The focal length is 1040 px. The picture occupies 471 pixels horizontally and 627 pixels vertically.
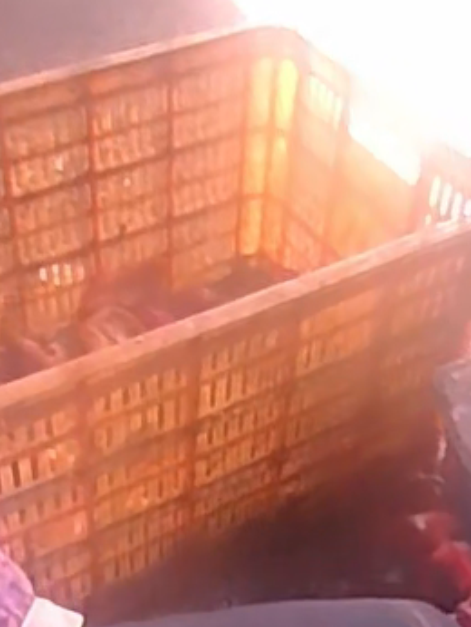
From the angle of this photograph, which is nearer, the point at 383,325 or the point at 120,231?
the point at 383,325

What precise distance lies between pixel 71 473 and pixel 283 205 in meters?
0.471

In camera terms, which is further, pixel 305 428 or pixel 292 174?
pixel 292 174

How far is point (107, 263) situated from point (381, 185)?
0.284 meters

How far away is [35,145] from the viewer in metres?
0.943

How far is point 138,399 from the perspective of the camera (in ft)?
2.360

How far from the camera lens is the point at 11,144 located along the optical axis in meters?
0.928

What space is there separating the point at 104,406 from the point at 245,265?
47.9 cm

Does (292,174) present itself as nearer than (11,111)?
No

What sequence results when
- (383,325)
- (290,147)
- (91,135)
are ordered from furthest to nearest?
(290,147), (91,135), (383,325)

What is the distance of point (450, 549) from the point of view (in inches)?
32.86

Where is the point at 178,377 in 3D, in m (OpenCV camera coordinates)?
(-0.040, 0.045, 0.719)

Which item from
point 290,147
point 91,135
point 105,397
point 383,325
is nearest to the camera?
point 105,397

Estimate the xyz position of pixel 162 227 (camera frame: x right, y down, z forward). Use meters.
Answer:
(-0.076, -0.088, 1.081)

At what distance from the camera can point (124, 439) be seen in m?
0.736

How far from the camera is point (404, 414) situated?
938mm

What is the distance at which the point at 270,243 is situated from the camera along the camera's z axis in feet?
3.729

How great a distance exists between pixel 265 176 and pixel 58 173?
0.776 feet

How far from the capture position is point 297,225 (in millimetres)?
1091

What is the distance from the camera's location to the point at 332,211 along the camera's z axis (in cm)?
105.6

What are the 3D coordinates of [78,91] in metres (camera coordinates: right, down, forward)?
(-0.138, -0.194, 0.931)

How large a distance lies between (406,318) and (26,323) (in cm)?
40.4

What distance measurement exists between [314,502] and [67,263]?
34.8cm
